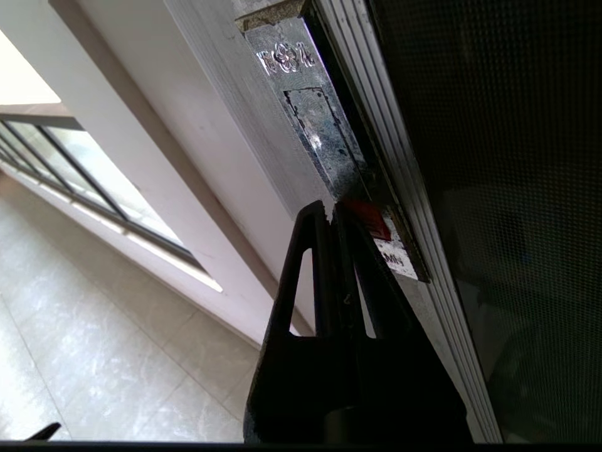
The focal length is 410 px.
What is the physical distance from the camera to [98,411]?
6.865 feet

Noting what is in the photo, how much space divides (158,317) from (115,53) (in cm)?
197.2

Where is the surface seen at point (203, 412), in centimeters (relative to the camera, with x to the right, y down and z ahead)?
(-44.2, 84.0, 182.0)

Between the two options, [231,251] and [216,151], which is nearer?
[216,151]

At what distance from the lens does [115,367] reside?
227.1 centimetres

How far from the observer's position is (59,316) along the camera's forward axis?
289.8cm

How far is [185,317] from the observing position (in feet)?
7.569

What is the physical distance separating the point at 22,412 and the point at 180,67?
8.693 ft

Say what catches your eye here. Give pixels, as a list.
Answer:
- red latch (369,220)

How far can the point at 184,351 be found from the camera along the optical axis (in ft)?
6.982

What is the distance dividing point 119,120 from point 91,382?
198.1cm

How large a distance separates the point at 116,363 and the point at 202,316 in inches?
22.97

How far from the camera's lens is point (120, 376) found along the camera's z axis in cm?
220.1

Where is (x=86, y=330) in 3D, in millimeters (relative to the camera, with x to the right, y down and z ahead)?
(-1413, 686, 2634)

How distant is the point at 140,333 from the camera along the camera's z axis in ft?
7.795

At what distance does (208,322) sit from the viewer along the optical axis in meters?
2.192

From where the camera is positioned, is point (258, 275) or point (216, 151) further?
point (258, 275)
